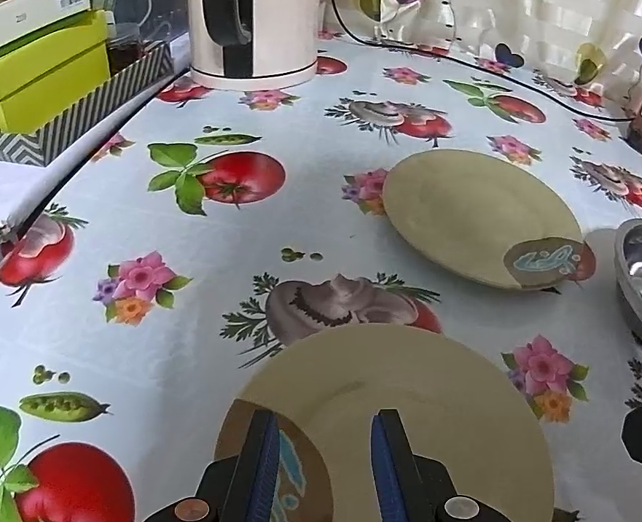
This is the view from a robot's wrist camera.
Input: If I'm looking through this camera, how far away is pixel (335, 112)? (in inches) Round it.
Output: roughly 16 inches
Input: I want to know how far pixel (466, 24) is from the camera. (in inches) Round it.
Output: roughly 21 inches
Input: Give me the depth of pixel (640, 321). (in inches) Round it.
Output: roughly 9 inches
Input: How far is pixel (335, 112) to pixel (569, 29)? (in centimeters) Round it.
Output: roughly 39 centimeters
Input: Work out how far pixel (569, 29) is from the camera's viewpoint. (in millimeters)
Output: roughly 496 millimeters
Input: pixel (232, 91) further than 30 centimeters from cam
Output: yes
